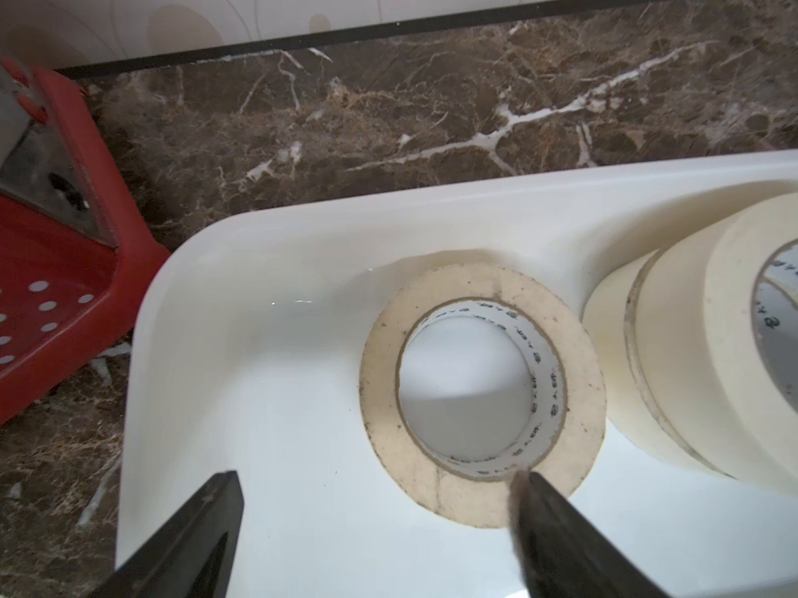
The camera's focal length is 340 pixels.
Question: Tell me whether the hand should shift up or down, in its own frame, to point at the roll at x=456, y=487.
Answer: down

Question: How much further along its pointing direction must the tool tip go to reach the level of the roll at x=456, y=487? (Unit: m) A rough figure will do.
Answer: roughly 0.04m

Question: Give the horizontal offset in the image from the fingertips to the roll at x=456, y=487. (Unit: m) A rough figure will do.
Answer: right by 0.04m

